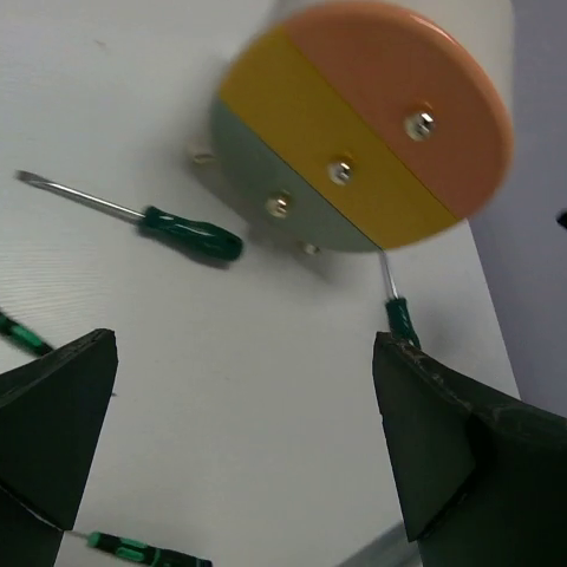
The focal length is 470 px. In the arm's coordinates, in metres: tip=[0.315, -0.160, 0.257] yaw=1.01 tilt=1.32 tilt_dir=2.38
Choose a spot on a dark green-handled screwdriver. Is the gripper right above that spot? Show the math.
Dark green-handled screwdriver: at (206, 239)
Going straight down, the gripper lands at: (48, 406)
Error right in the picture ~ 0.102 m
Error up in the picture ~ 0.151 m
Picture right, in the arm's axes = (cos(yaw), sin(yaw)) = (cos(1.01), sin(1.01)) = (0.532, 0.847)
Picture up, in the arm's axes = (-sin(yaw), cos(yaw)) = (-0.847, 0.532)
Move = error right * picture right + error up * picture up = 0.102 * (0.532, 0.847) + 0.151 * (-0.847, 0.532) = (-0.074, 0.167) m
Target = tip + move = (0.315, -0.160) + (-0.074, 0.167) = (0.241, 0.007) m
Distance to move = sqrt((-0.074)**2 + 0.167**2) = 0.183 m
Lined up (within 0.02 m)? 0.183 >= 0.02, so no
